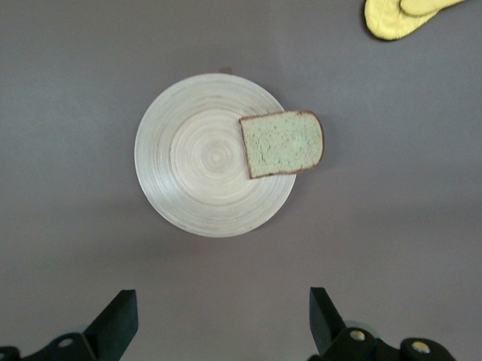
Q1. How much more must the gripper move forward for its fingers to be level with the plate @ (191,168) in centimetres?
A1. ~41.2 centimetres

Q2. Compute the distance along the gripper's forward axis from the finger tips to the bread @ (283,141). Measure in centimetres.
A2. ~35.8 centimetres

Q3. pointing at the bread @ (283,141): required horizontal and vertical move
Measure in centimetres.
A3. right 8.0 centimetres; up 10.6 centimetres

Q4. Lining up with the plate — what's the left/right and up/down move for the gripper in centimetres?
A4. left 9.1 centimetres; up 5.5 centimetres

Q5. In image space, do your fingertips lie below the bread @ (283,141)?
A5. yes

